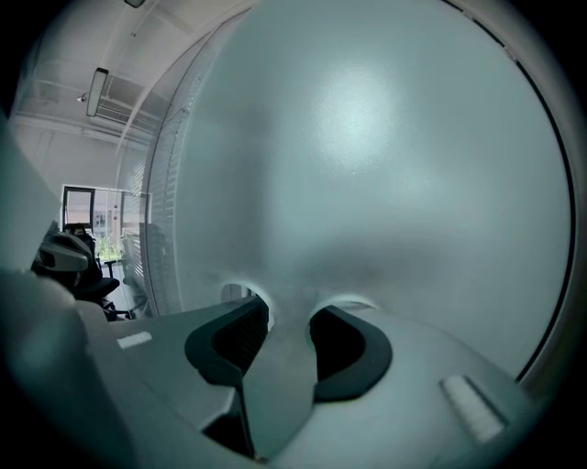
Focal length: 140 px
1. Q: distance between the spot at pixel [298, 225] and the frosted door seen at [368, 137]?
The distance is about 5.8 inches.
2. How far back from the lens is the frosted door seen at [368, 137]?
5.7 inches from the camera.
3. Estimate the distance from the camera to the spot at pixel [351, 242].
6.2 inches.
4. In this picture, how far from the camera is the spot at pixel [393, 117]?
The depth is 5.2 inches.
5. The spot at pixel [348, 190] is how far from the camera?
Around 6.1 inches.
